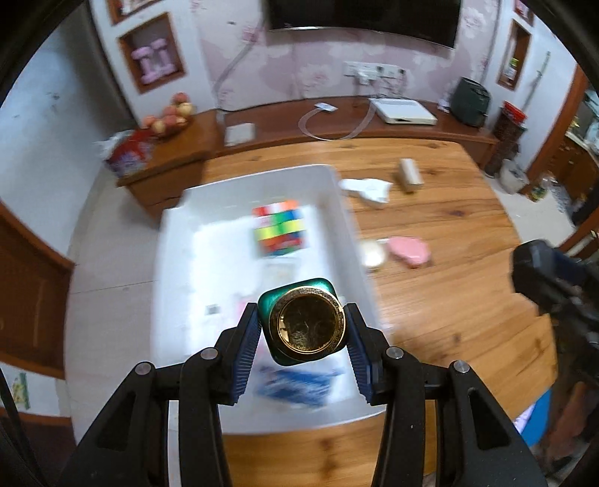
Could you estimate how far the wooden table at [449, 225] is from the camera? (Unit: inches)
13.8 inches
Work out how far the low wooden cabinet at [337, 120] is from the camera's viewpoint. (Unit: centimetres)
98.1 centimetres
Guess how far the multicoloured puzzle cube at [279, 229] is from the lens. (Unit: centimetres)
29.5 centimetres
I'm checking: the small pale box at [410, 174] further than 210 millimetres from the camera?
Yes
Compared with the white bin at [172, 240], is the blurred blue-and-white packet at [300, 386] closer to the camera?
Yes
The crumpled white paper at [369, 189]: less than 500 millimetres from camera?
Yes
